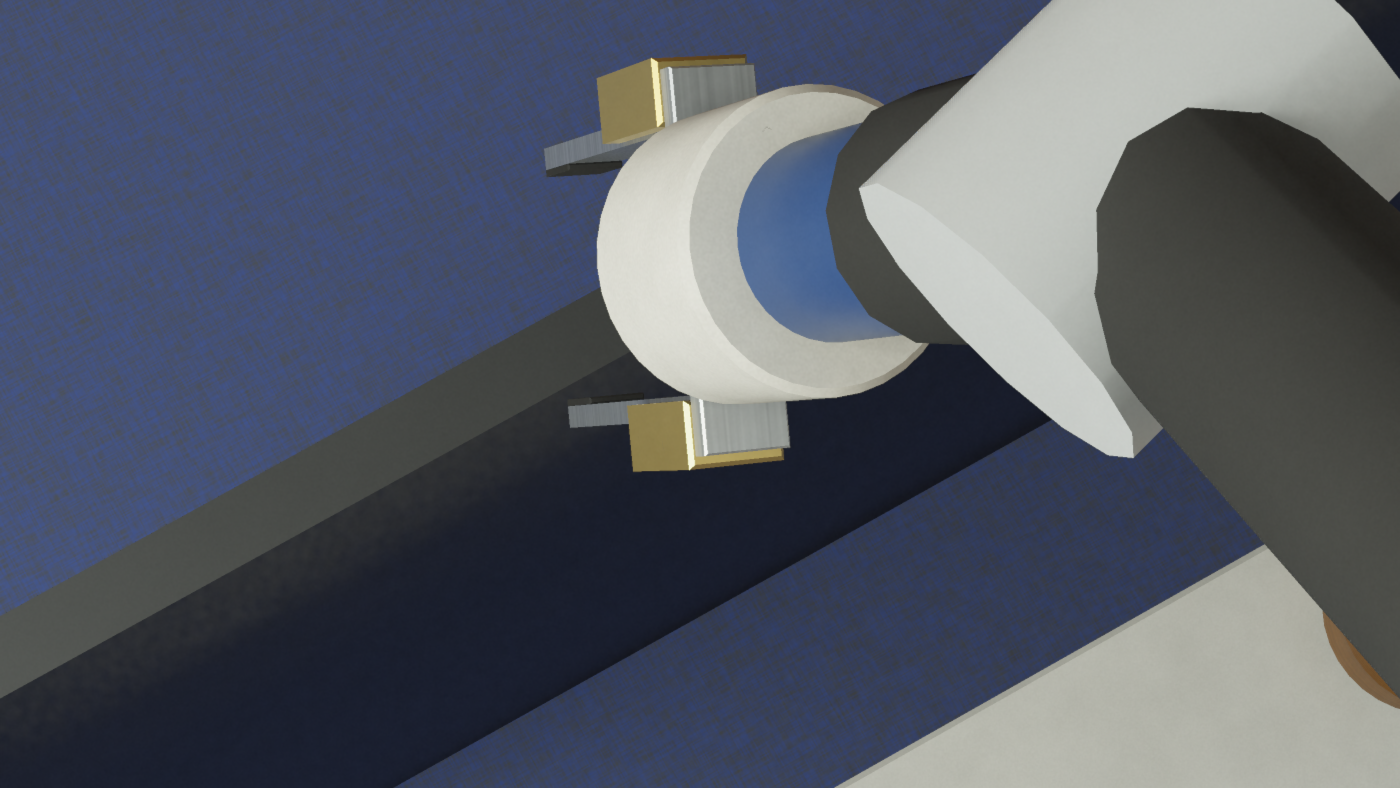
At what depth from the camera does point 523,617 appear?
128.5cm

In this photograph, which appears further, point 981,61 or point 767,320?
point 981,61

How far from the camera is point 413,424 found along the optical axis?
2.645 feet

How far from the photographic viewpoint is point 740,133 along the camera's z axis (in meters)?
0.594

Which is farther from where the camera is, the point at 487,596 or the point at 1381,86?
the point at 487,596

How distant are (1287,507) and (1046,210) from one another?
2.83 inches

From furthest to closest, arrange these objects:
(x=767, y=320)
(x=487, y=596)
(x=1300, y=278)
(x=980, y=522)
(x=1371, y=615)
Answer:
(x=980, y=522)
(x=487, y=596)
(x=767, y=320)
(x=1300, y=278)
(x=1371, y=615)

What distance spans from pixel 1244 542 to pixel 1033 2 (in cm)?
36.6

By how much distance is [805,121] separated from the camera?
1.968 ft

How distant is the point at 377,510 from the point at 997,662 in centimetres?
100.1

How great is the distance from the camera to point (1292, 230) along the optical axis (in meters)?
0.429

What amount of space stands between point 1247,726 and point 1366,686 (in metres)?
0.045

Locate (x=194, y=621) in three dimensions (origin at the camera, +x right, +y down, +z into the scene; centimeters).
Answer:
(-14.6, 6.6, 84.5)

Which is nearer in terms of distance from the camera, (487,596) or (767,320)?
(767,320)

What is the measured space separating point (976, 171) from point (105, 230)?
143.3 cm

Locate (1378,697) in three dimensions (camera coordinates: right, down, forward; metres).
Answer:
(0.243, 0.109, 1.046)

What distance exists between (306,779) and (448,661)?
0.630 feet

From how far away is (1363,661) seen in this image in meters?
1.024

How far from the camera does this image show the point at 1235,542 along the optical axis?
5.896ft

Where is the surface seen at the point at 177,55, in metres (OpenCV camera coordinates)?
(-0.331, -0.214, 1.850)

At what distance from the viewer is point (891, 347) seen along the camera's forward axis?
60.6 centimetres

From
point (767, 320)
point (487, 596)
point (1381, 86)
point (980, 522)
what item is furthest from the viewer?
point (980, 522)

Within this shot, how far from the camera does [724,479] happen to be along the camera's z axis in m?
1.201
